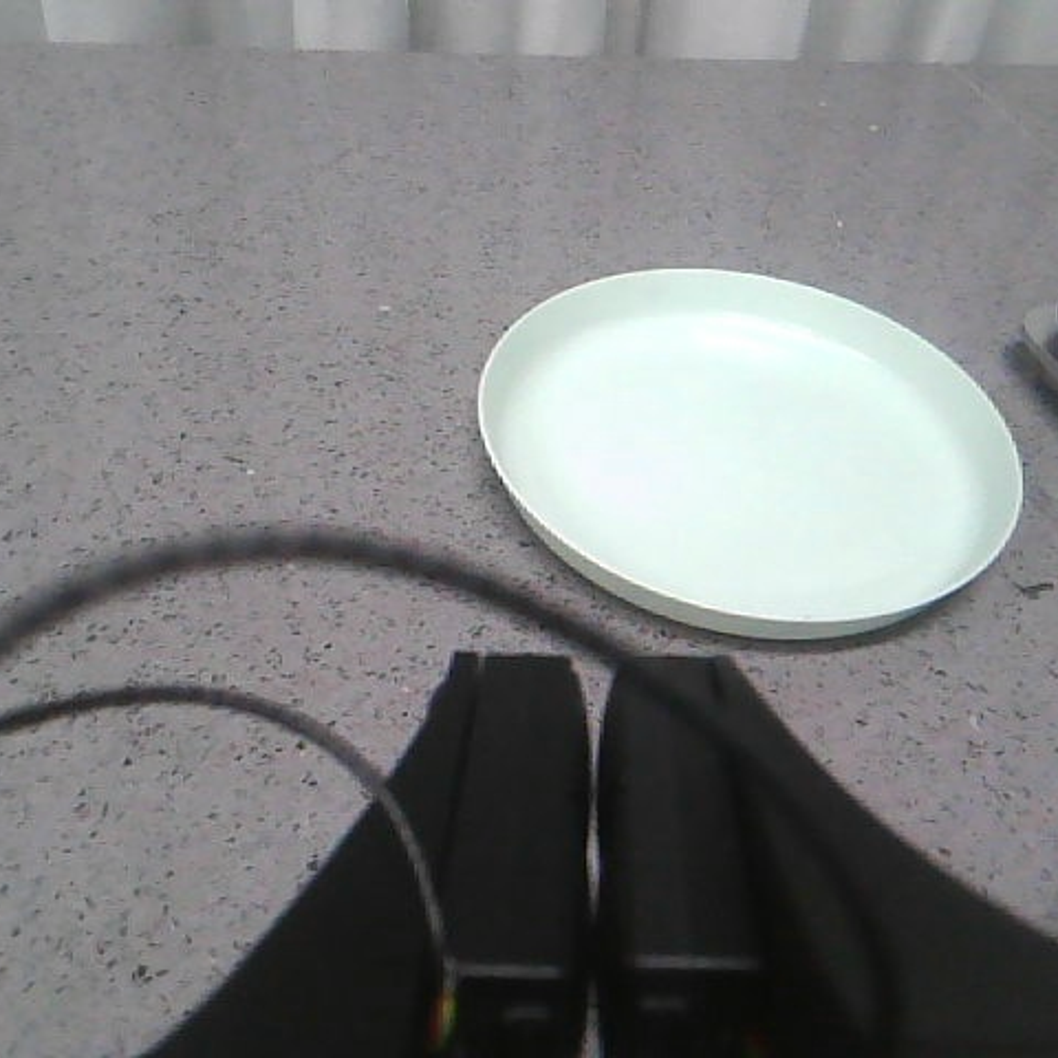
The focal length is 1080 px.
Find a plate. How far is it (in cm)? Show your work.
Pixel: (748, 452)
Edge pixels: (479, 388), (1015, 522)
Span in pixels = √((1015 − 479)² + (522 − 388)²) = 552 px
Physical span ≈ 17.8 cm
Depth = focal length × physical span ÷ span in pixels = 1080 × 17.8 ÷ 552 = 34.8 cm
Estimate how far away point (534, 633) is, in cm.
31.2
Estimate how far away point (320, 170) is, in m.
0.506
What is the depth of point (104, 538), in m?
0.323
